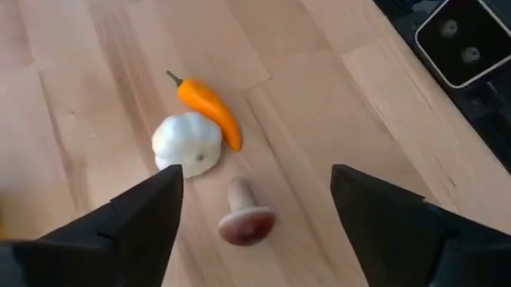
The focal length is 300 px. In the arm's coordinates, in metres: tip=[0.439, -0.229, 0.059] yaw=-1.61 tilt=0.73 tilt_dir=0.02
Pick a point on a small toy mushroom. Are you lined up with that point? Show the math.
Small toy mushroom: at (245, 224)
Where the gripper would land if it went straight down: (256, 202)
Offset right in the image ≈ -0.006 m
Offset up in the image ≈ -0.012 m
Image right, in the arm's axes = (cos(yaw), sin(yaw)) = (cos(-1.61), sin(-1.61)) = (-0.039, -0.999)
Image up, in the arm's axes = (-sin(yaw), cos(yaw)) = (0.999, -0.039)
Move = offset right × image right + offset up × image up = -0.006 × (-0.039, -0.999) + (-0.012) × (0.999, -0.039) = (-0.012, 0.006) m
New position = tip + move = (0.439, -0.229) + (-0.012, 0.006) = (0.427, -0.223) m
Length of the move = √((-0.012)² + 0.006²) = 0.013 m
Lined up (within 0.02 m)? 0.013 < 0.02, so yes
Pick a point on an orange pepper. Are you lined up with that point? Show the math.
Orange pepper: at (197, 96)
Where the gripper would land if it went straight down: (256, 202)
Offset right in the image ≈ -0.032 m
Offset up in the image ≈ 0.061 m
Image right, in the arm's axes = (cos(yaw), sin(yaw)) = (cos(-1.61), sin(-1.61)) = (-0.039, -0.999)
Image up, in the arm's axes = (-sin(yaw), cos(yaw)) = (0.999, -0.039)
Move = offset right × image right + offset up × image up = -0.032 × (-0.039, -0.999) + 0.061 × (0.999, -0.039) = (0.062, 0.030) m
New position = tip + move = (0.439, -0.229) + (0.062, 0.030) = (0.501, -0.199) m
Length of the move = √(0.062² + 0.030²) = 0.069 m
Lined up (within 0.02 m)? 0.069 ≥ 0.02, so no
